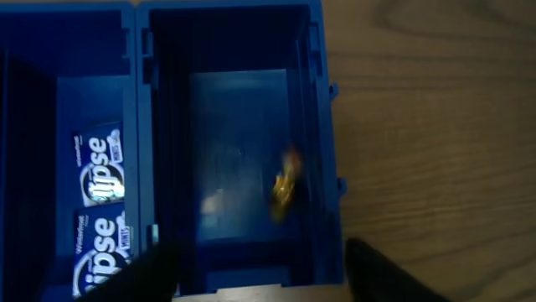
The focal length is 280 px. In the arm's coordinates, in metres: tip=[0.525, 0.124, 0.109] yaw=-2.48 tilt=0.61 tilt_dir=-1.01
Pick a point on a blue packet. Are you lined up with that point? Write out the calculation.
Blue packet: at (97, 141)
Going straight down, the gripper lands at: (257, 209)
Error right in the picture ≈ -0.110 m
Error up in the picture ≈ 0.045 m
Picture right, in the arm's axes = (cos(yaw), sin(yaw)) = (cos(-2.48), sin(-2.48)) = (-0.789, -0.614)
Picture up, in the arm's axes = (-sin(yaw), cos(yaw)) = (0.614, -0.789)
Move = error right × picture right + error up × picture up = -0.110 × (-0.789, -0.614) + 0.045 × (0.614, -0.789) = (0.114, 0.032) m
Goal = tip + move = (0.525, 0.124) + (0.114, 0.032) = (0.639, 0.156) m
Length of the move = √(0.114² + 0.032²) = 0.118 m
Lined up (within 0.02 m)? 0.118 ≥ 0.02, so no
